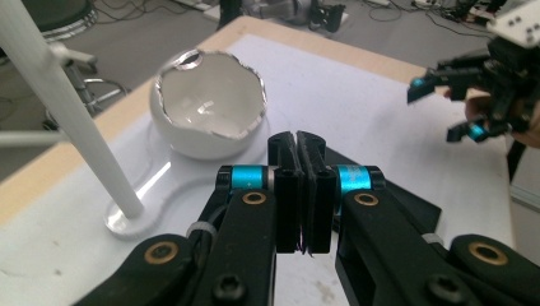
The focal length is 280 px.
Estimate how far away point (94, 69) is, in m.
1.518
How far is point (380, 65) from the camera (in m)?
0.572
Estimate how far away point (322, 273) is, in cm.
28.0
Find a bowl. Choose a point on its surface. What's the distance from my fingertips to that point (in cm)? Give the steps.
Where the fingertips would meet: at (293, 171), depth ≈ 11.4 cm
Bowl: at (206, 93), depth ≈ 35.5 cm
Forward = object depth - fingertip depth = 35.5 - 11.4 = 24.1 cm
Right of the fingertips ≈ -9.1 cm
Down from the fingertips ≈ -8.4 cm
Total distance = √(forward² + right² + down²) = √(24.1² + (-9.1)² + (-8.4)²) = 27.1 cm
